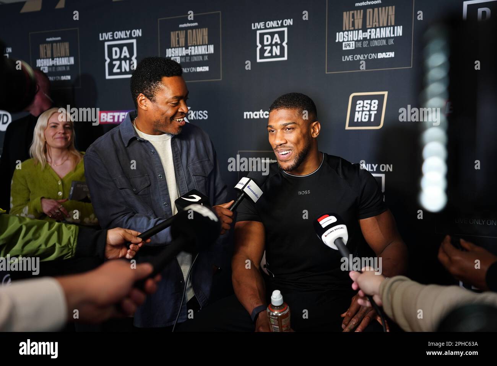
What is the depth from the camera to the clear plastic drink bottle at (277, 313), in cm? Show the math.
Edges: (276, 289), (278, 332)
Physical span across the view: about 14.0 cm
Apparent span = sqrt((278 - 276)^2 + (332 - 289)^2) = 43 px
Focal length: about 360 px
Depth = focal length * physical span / apparent span = 360 * 14.0 / 43 = 117.2 cm
